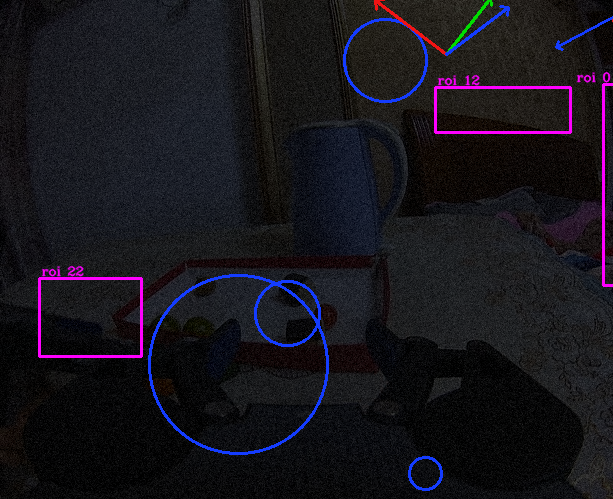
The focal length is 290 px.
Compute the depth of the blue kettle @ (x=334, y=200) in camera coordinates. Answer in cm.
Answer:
43.2 cm
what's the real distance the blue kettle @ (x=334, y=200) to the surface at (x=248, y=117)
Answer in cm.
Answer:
84.1 cm
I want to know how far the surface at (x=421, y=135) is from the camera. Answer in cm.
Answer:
105.6 cm
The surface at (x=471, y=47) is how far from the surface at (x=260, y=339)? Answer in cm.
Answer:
166.7 cm
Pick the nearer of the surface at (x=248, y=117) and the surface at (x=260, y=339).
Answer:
the surface at (x=260, y=339)
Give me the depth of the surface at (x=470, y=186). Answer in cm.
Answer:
111.1 cm
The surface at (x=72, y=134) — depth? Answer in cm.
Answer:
94.8 cm
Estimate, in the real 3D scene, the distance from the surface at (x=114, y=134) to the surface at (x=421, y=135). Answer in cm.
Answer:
135.3 cm
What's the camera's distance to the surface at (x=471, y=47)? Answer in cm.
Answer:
100.9 cm
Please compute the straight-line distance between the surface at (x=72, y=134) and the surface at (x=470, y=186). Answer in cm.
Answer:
189.7 cm
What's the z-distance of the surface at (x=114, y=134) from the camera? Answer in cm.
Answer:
99.9 cm
